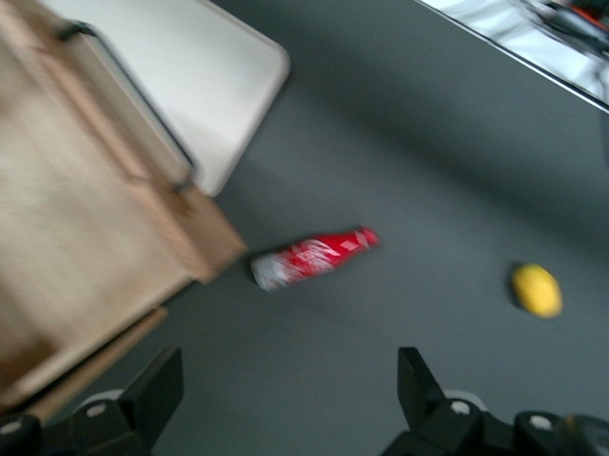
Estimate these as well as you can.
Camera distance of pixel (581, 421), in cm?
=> About 9.0 centimeters from the camera.
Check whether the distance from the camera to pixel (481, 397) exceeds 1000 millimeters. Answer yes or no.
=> No
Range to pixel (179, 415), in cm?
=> I'd say 64.4 centimeters.
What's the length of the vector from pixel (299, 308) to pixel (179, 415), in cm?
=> That's roughly 29.2 centimeters.
